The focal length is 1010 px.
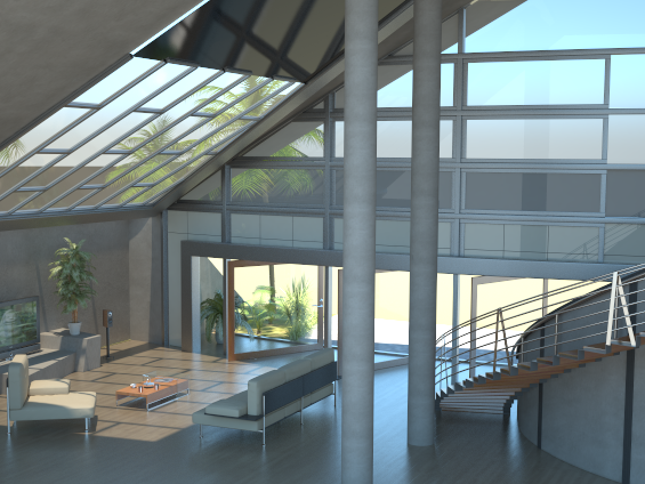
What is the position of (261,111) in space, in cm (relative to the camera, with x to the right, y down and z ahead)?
(-105, -227, 1767)

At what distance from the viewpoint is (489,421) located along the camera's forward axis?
15.3m

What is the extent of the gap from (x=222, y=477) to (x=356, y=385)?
7.31ft

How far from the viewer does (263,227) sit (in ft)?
64.5

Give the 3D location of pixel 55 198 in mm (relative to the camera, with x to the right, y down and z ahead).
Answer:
(-4474, -733, 17015)

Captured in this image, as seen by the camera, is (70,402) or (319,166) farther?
(319,166)

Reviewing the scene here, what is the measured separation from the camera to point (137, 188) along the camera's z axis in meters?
18.8

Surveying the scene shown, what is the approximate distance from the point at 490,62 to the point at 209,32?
5.96 meters

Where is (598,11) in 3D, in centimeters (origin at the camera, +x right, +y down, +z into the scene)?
(450, -374, 1656)

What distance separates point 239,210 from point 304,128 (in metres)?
2.17

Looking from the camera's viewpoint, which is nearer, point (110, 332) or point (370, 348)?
point (370, 348)

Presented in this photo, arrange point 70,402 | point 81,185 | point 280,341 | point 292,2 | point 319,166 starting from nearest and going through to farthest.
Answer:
point 292,2 → point 70,402 → point 81,185 → point 319,166 → point 280,341

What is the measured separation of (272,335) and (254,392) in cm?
638

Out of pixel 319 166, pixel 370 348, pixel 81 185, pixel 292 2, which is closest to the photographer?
pixel 370 348

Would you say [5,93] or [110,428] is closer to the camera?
[5,93]

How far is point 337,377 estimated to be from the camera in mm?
16368

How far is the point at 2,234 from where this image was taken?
60.0 ft

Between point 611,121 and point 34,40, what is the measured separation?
31.4 ft

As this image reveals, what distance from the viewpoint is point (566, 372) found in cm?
1295

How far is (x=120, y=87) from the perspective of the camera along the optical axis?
13.5 m

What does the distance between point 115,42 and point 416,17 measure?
4.02 m

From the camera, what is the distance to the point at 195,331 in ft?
67.6

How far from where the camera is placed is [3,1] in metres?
10.1
